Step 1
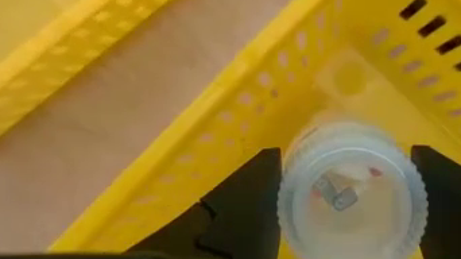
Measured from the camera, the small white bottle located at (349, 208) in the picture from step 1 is 8.8 centimeters away.
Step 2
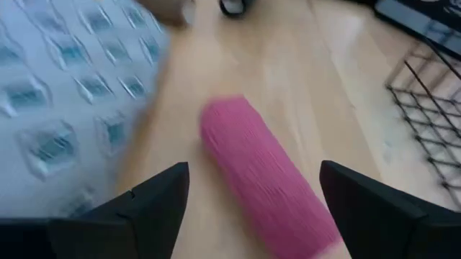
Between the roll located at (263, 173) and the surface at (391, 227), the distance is 6.6 centimeters.
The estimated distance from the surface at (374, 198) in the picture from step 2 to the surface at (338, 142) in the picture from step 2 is 13.4 centimeters.
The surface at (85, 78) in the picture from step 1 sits 15.7 centimeters from the camera.
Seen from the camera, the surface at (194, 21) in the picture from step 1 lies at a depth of 15.3 centimeters.
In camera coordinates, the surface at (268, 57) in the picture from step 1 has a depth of 9.7 centimeters.
